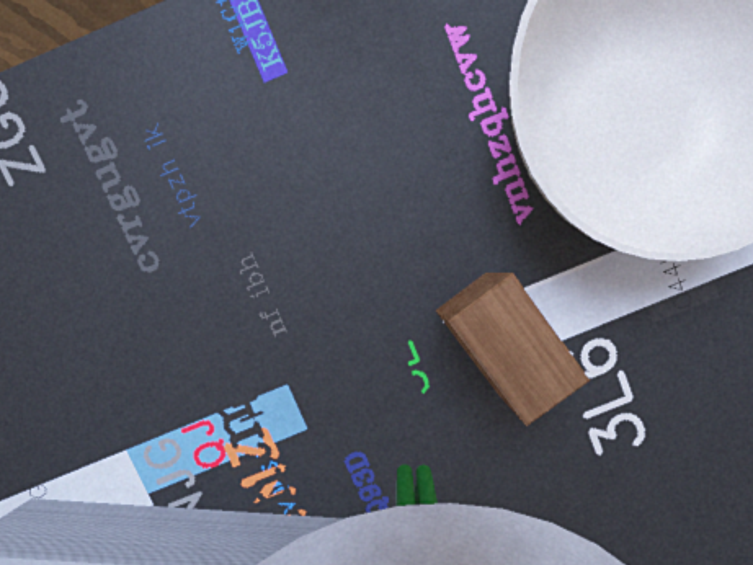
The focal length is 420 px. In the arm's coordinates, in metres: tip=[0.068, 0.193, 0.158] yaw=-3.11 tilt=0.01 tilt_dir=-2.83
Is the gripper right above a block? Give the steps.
Block: at (513, 345)
Where the gripper would land: (403, 407)
Offset right in the image ≈ 0.042 m
Offset up in the image ≈ 0.043 m
Image right, in the arm's axes = (cos(yaw), sin(yaw)) = (cos(-3.11), sin(-3.11)) = (-1.000, -0.032)
Image up, in the arm's axes = (-sin(yaw), cos(yaw)) = (0.032, -1.000)
Move = offset right · image right + offset up · image up = 0.042 · (-1.000, -0.032) + 0.043 · (0.032, -1.000) = (-0.041, -0.044) m
Goal = tip + move = (0.068, 0.193) + (-0.041, -0.044) = (0.027, 0.149) m
Length of the move = √((-0.041)² + (-0.044)²) = 0.060 m
Lined up (within 0.02 m)? 0.060 ≥ 0.02, so no
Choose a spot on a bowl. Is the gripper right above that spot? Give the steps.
Bowl: at (667, 118)
Where the gripper would land: (403, 407)
Offset right in the image ≈ 0.125 m
Offset up in the image ≈ 0.149 m
Image right, in the arm's axes = (cos(yaw), sin(yaw)) = (cos(-3.11), sin(-3.11)) = (-1.000, -0.032)
Image up, in the arm's axes = (-sin(yaw), cos(yaw)) = (0.032, -1.000)
Move = offset right · image right + offset up · image up = 0.125 · (-1.000, -0.032) + 0.149 · (0.032, -1.000) = (-0.120, -0.153) m
Goal = tip + move = (0.068, 0.193) + (-0.120, -0.153) = (-0.052, 0.040) m
Length of the move = √((-0.120)² + (-0.153)²) = 0.194 m
Lined up (within 0.02 m)? 0.194 ≥ 0.02, so no
